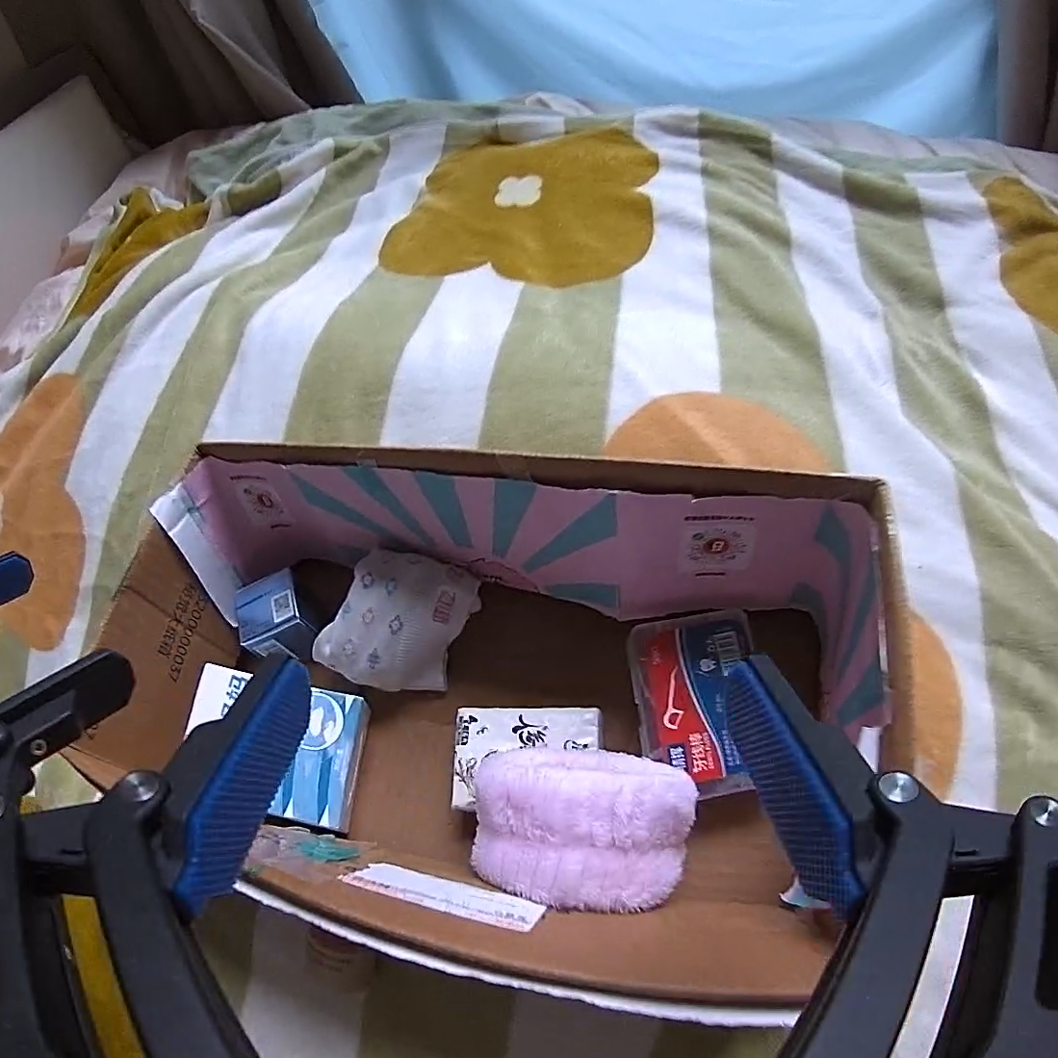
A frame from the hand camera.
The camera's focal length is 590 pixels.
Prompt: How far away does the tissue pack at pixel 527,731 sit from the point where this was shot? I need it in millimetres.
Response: 234 millimetres

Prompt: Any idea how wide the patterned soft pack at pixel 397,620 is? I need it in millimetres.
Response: 53 millimetres

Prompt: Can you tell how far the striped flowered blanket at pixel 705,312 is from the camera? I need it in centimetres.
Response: 37 centimetres

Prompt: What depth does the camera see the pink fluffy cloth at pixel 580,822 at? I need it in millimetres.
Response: 173 millimetres

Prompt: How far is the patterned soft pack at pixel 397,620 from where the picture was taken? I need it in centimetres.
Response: 26 centimetres

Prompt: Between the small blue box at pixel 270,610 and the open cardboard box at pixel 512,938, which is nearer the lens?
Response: the open cardboard box

